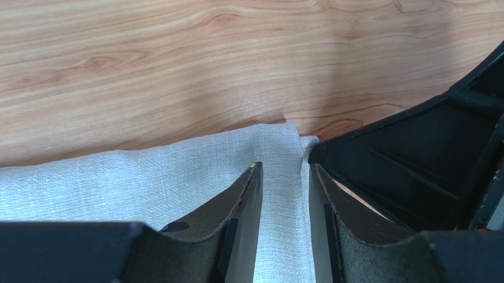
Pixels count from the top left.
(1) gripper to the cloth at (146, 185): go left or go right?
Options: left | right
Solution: left
